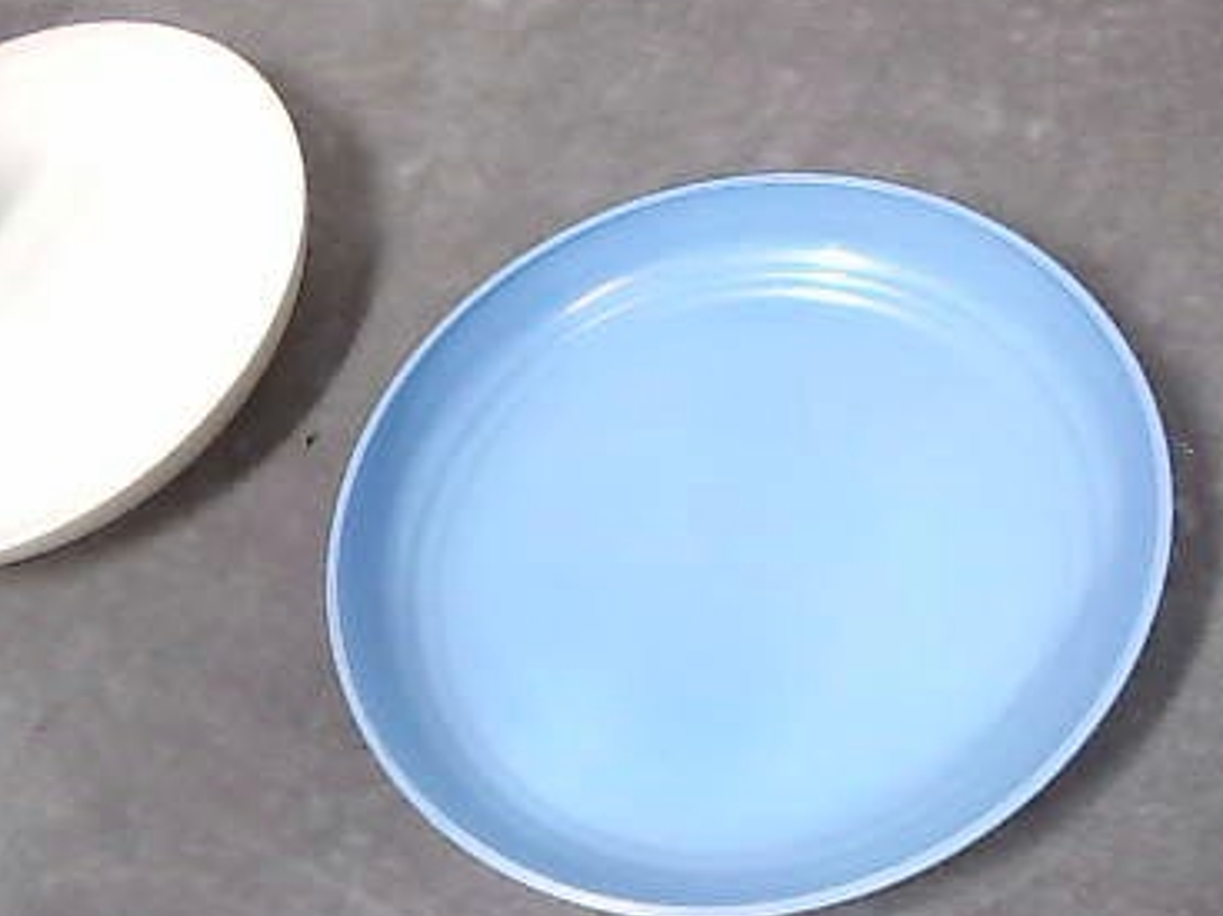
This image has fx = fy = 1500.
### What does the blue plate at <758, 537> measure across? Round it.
About 20 cm

